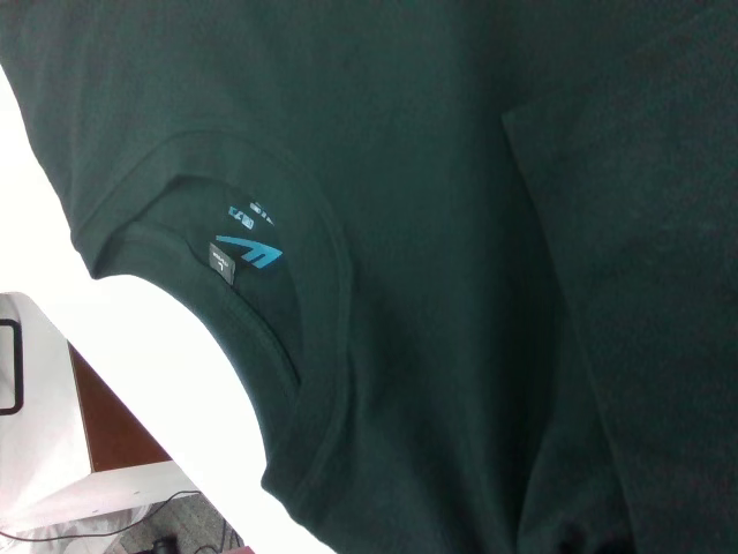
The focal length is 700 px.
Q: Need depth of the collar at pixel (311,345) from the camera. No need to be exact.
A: 11 inches.
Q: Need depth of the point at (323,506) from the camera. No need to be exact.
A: 11 inches.
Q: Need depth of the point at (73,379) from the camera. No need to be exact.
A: 38 inches.
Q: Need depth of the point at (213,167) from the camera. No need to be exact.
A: 13 inches.
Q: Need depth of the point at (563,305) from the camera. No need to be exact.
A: 9 inches.
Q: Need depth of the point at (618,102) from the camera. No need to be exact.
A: 9 inches.
